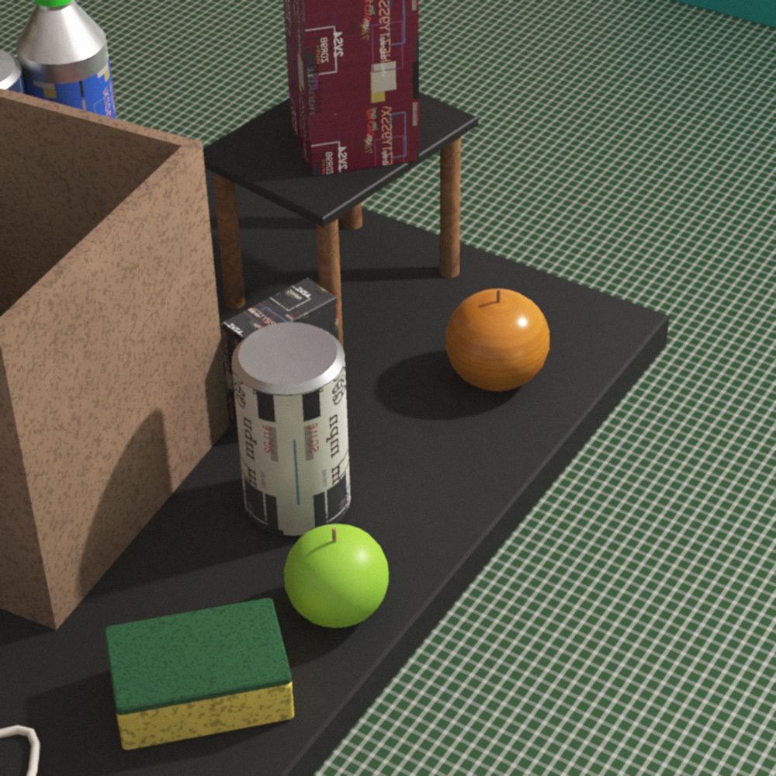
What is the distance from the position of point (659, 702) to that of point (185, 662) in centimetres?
120.2

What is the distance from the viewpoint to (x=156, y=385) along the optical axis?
3.605ft

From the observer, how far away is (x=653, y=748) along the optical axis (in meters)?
2.058

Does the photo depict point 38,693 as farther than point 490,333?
No

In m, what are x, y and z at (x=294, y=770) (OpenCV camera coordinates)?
(-0.051, 0.209, 0.998)

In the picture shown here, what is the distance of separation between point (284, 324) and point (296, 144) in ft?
0.612

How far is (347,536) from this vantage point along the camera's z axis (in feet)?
3.442

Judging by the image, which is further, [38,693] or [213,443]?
[213,443]

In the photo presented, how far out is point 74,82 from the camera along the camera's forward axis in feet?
4.453

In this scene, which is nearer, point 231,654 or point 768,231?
point 231,654

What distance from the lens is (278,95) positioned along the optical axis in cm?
314.3

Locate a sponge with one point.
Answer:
[199, 673]

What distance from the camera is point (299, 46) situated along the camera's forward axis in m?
1.159

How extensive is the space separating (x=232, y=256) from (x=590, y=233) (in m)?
1.607

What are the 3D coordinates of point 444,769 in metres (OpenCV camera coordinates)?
(0.063, 0.425, 2.041)

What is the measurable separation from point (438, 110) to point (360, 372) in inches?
7.42

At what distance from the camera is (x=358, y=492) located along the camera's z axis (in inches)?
45.55

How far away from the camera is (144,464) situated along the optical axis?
3.655 feet
